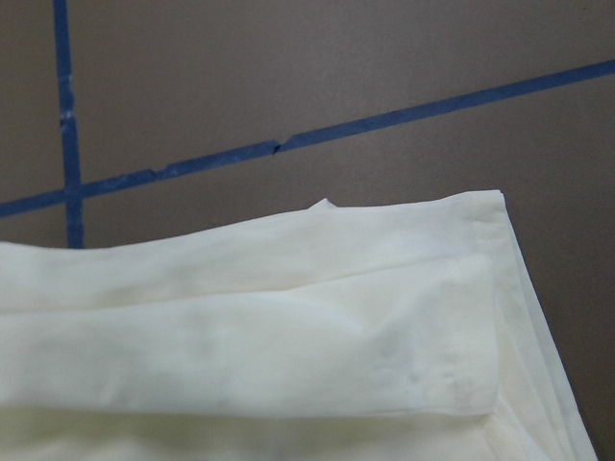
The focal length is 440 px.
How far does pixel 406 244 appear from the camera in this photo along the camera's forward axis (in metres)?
0.240

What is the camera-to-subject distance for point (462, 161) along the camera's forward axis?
0.265 metres

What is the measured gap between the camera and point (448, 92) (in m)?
0.286

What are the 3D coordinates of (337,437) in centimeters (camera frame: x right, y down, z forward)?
(1.3, 9.7, 20.6)

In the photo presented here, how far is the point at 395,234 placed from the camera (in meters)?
0.243

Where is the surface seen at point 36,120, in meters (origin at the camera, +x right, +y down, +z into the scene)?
(-0.176, -0.070, 0.287)

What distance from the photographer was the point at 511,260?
0.238 m

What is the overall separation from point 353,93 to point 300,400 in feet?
0.621

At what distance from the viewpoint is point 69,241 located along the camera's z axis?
0.252 meters

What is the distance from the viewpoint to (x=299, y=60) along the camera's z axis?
0.988 ft

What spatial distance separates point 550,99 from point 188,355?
264 millimetres

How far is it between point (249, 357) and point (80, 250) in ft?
0.366

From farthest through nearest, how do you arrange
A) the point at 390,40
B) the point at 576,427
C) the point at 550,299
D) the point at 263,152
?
the point at 390,40
the point at 263,152
the point at 550,299
the point at 576,427

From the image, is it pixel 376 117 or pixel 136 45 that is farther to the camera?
pixel 136 45

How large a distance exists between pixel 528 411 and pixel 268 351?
0.125 metres

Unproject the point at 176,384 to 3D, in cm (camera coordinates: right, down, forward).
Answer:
(-6.2, 7.3, 20.9)

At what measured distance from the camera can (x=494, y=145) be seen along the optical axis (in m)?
0.269

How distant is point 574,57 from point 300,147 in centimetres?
19.4

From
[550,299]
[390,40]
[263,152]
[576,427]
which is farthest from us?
[390,40]

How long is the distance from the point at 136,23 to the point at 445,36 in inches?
8.61

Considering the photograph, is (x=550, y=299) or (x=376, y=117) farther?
(x=376, y=117)

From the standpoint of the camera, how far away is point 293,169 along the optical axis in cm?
26.7

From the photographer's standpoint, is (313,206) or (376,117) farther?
(376,117)
